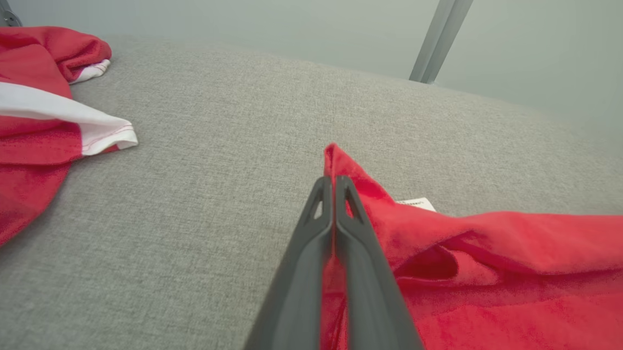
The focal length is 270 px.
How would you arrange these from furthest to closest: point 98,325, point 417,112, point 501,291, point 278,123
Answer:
point 417,112 > point 278,123 > point 501,291 > point 98,325

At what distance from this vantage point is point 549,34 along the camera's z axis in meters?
0.533

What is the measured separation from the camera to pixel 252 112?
0.218 metres

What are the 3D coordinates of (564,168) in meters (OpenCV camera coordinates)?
(0.222, -0.005, 0.220)

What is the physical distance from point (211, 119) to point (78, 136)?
0.080 meters

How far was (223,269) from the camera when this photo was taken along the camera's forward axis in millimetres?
132

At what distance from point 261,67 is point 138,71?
0.354 feet

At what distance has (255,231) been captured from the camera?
147mm

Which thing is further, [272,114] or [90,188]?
[272,114]

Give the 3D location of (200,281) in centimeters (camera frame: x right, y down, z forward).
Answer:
(-5.1, 4.9, 12.7)

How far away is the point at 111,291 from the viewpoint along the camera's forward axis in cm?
12.0

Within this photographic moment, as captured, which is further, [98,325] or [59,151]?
[59,151]

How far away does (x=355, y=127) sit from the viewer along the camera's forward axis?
8.71 inches

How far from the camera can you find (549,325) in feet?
0.430

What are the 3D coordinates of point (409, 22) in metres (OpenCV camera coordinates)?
(0.203, -0.319, 0.543)

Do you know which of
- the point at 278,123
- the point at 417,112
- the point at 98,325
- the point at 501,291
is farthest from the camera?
the point at 417,112

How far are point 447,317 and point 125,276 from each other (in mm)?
155

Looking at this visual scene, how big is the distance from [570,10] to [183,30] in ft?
2.637

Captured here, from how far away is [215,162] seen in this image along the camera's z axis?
176 mm

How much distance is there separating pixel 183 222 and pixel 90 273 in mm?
44

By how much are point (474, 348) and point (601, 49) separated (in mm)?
798

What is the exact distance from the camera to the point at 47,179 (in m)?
0.147
